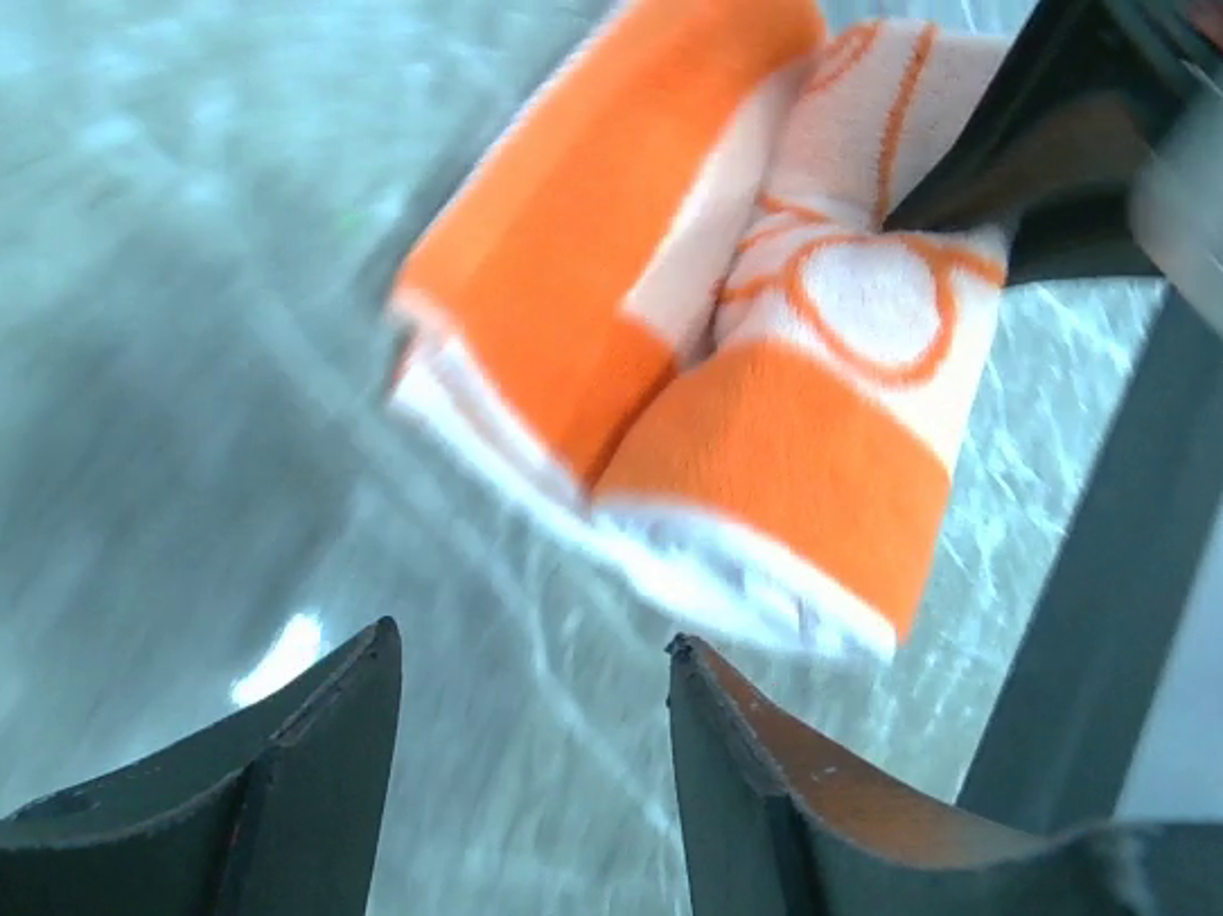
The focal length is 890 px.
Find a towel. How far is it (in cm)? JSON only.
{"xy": [675, 339], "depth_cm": 24.9}
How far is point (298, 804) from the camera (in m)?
0.096
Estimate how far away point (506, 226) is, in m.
0.229
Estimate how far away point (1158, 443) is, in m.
0.433
